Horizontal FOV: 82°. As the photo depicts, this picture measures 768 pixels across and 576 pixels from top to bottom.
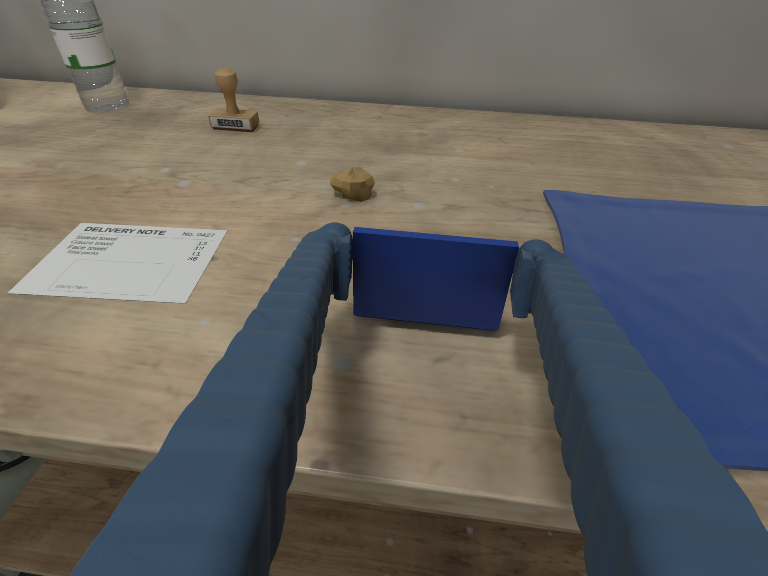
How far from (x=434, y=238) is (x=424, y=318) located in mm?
68

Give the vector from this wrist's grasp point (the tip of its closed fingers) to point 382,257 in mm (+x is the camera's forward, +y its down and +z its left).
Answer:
(3, -7, 34)

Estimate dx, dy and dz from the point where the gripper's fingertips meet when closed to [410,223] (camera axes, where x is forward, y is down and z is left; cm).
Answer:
(15.1, -5.2, 0.5)

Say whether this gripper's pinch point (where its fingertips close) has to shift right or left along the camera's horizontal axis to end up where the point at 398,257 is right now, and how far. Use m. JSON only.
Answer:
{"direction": "left", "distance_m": 0.023}

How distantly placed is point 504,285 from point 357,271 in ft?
0.34

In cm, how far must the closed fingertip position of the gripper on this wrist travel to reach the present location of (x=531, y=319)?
10.7

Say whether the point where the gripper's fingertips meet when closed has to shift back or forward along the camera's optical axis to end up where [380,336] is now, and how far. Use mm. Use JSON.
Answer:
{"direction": "forward", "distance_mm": 33}

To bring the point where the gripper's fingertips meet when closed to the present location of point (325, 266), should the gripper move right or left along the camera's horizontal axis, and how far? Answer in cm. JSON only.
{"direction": "left", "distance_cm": 6.2}

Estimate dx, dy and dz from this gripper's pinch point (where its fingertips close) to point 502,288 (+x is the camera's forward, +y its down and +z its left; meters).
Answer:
(0.005, 0.015, -0.050)

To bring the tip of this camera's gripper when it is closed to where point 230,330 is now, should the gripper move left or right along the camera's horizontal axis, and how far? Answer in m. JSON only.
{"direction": "left", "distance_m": 0.150}

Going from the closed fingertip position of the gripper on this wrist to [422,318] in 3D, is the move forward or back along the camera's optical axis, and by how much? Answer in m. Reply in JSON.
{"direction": "forward", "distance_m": 0.030}

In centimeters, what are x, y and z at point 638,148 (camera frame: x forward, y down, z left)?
(60.7, -19.3, -35.2)

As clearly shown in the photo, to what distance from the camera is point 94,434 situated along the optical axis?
0.27 m

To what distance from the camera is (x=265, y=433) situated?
0.09 meters

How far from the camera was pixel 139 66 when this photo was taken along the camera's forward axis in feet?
2.41

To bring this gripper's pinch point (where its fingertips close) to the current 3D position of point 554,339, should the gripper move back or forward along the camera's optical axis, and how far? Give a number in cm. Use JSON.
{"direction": "back", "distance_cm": 12.6}

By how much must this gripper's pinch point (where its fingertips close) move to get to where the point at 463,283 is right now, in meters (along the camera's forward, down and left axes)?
(0.007, 0.011, -0.023)

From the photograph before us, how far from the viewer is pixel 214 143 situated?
0.59 meters

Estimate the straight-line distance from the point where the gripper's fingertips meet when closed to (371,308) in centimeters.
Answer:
6.0
